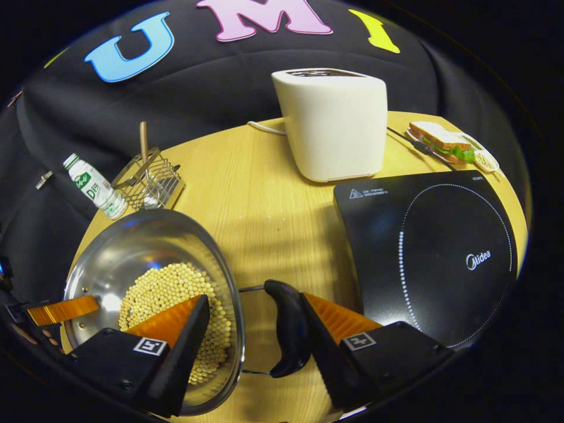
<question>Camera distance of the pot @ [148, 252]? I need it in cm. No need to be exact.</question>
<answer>19</answer>
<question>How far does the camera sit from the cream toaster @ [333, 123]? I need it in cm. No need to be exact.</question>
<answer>18</answer>
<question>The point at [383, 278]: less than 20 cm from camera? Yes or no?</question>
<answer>yes</answer>
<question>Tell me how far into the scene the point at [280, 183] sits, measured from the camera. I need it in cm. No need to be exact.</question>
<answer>28</answer>
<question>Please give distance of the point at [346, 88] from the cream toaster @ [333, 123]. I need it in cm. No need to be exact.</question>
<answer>5</answer>
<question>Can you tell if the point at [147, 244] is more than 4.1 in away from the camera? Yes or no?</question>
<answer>yes</answer>
